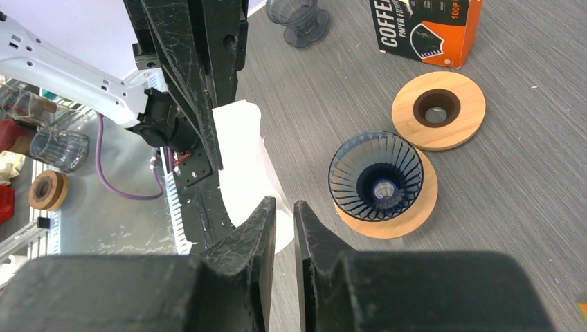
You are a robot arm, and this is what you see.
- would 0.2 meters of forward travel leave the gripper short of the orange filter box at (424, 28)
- yes
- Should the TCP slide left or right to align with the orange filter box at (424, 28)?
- right
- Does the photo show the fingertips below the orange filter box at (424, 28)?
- yes
